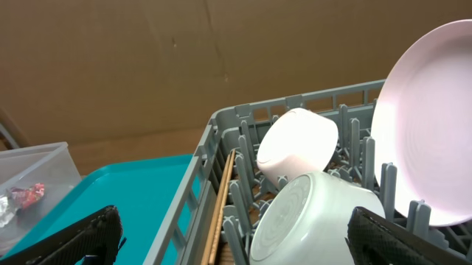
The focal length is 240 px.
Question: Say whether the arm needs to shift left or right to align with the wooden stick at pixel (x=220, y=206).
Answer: Left.

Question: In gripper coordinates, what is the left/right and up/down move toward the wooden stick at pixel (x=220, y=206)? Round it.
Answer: Left 0.02m, down 0.16m.

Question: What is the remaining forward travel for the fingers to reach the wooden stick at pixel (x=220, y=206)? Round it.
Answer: About 0.19m.

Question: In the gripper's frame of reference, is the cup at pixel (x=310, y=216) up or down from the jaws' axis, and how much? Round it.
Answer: Down 0.05m.

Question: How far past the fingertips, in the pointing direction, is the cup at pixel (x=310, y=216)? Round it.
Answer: About 0.06m.

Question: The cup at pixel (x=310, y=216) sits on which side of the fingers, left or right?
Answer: Right.

